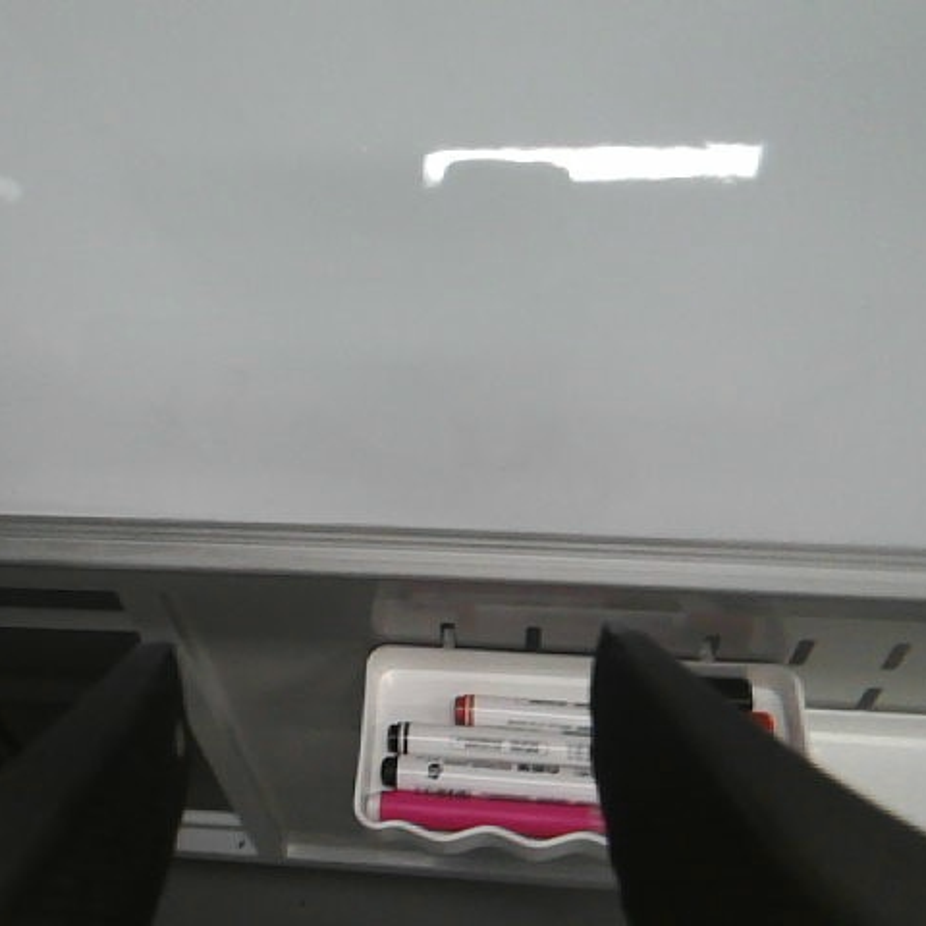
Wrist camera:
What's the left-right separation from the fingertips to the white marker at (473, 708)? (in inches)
Roughly 1.6 inches to the right.
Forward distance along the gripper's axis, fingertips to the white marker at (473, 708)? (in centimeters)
26.6 centimeters along the approach axis.
